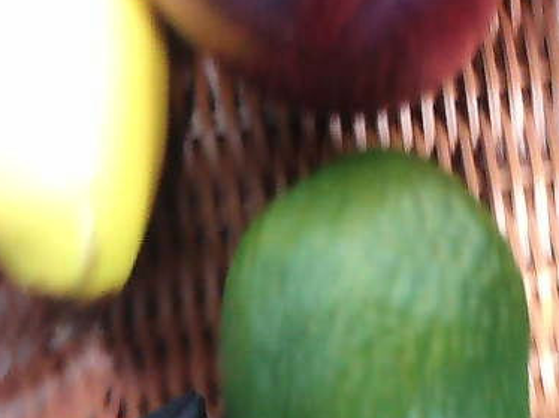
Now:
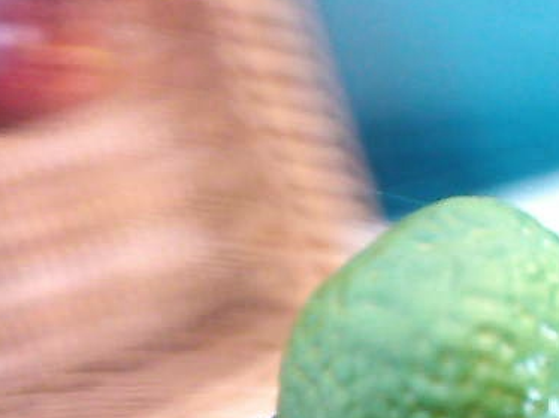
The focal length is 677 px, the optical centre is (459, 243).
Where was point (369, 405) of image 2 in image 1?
moved
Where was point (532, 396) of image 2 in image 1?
moved
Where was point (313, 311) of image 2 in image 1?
moved
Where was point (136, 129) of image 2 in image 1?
out of view
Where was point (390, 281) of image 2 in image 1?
moved
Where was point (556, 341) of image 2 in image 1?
moved
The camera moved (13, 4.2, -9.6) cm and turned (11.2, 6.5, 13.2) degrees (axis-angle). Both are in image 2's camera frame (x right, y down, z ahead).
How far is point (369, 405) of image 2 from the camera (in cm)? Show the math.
Match in image 1: it moved, so can't triangulate
Depth ≈ 8.1 cm
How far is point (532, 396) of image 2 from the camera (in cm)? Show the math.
Match in image 1: it moved, so can't triangulate
Depth ≈ 8.1 cm
